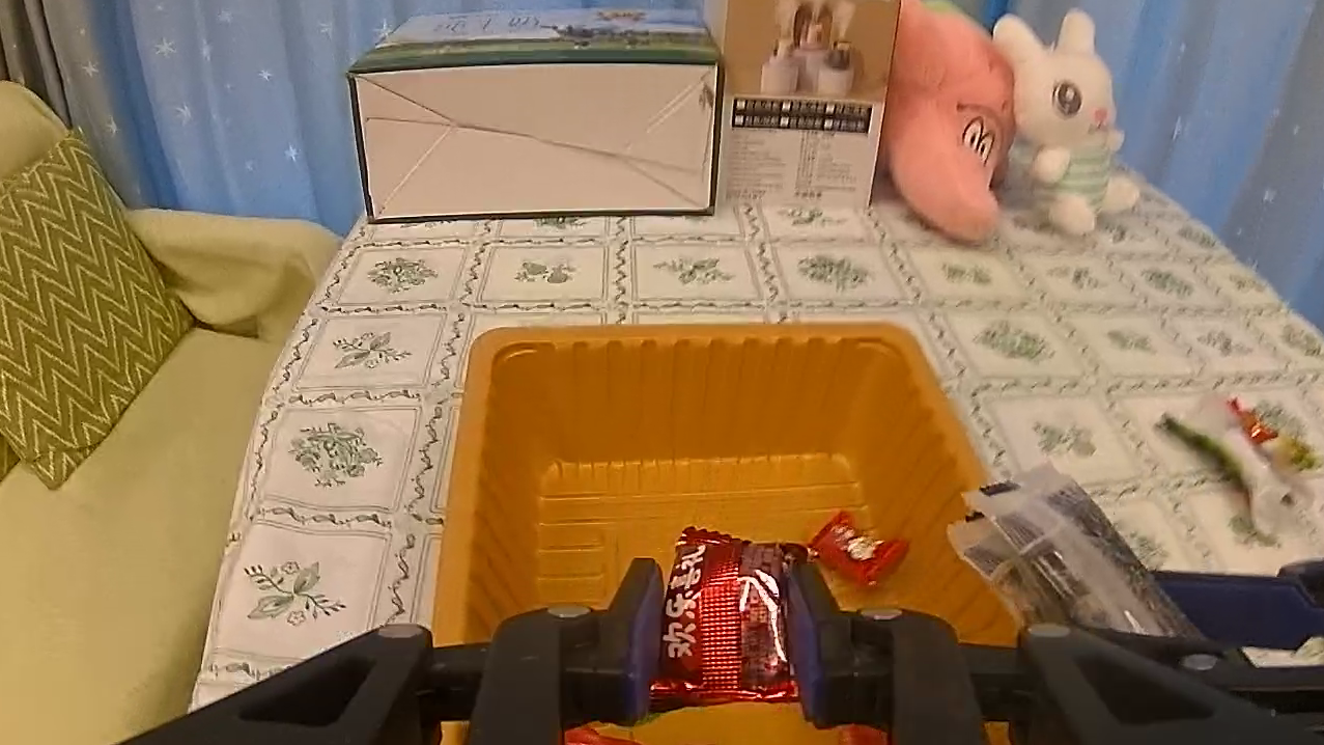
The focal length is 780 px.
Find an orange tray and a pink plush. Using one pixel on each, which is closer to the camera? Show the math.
Orange tray: pixel (687, 357), depth ≈ 36.7 cm
Pink plush: pixel (957, 108), depth ≈ 59.8 cm
Comparison: 36.7 < 59.8
Answer: orange tray
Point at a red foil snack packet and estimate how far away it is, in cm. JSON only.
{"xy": [724, 628], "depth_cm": 14.1}
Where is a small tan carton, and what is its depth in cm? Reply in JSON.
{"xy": [801, 87], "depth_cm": 56.1}
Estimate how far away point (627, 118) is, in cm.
53.8
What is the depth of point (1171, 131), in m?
0.836
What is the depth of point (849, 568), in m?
0.333
